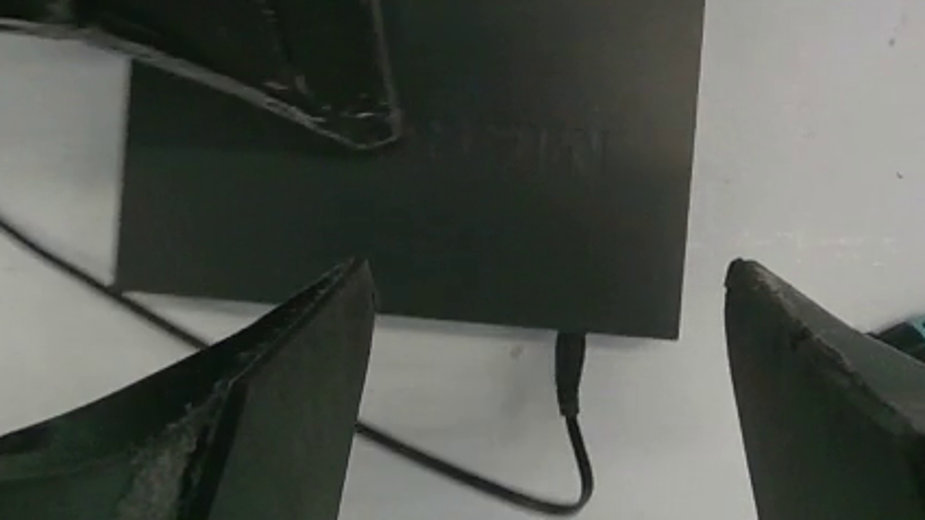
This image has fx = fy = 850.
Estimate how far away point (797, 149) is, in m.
0.255
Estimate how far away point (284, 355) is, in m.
0.103
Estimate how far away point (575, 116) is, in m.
0.236
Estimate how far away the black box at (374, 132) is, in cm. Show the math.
Physical size ≈ 16.3 cm
Edge pixels: (124, 113), (690, 158)
Size in pixels = √((690 - 124)² + (158 - 113)²) = 568 px
Distance from the camera = focal length × physical size / size in pixels = 850 × 16.3 / 568 = 24.4 cm
